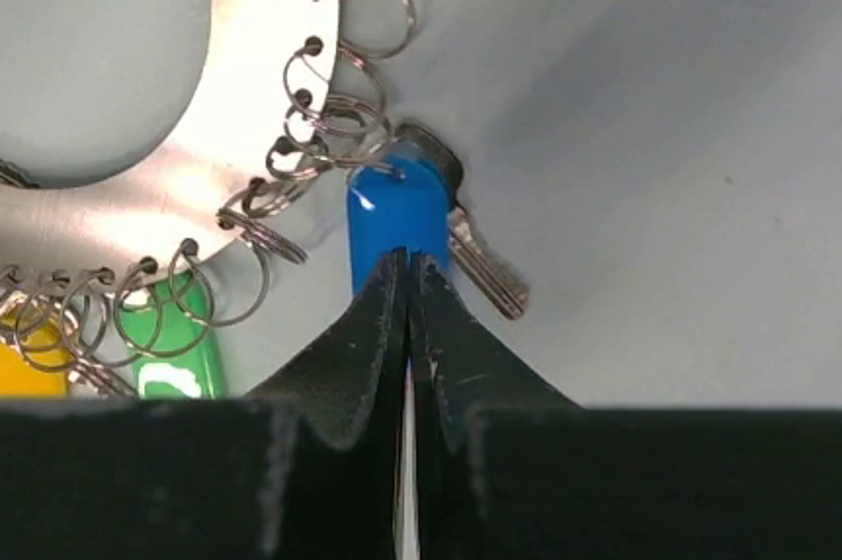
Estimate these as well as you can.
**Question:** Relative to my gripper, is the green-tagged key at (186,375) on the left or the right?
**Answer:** Left

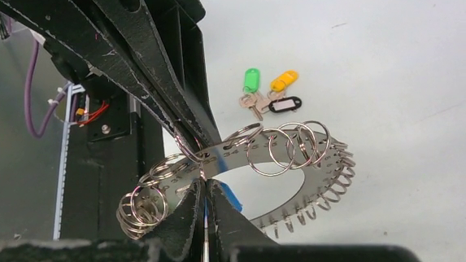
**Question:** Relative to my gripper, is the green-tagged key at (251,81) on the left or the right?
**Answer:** Right

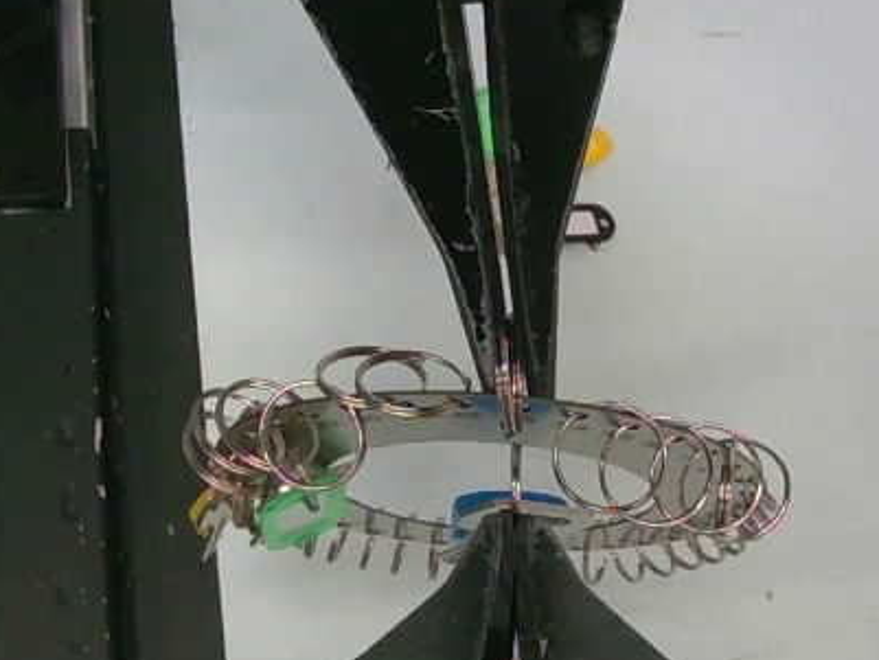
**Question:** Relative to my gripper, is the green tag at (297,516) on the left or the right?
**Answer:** Left

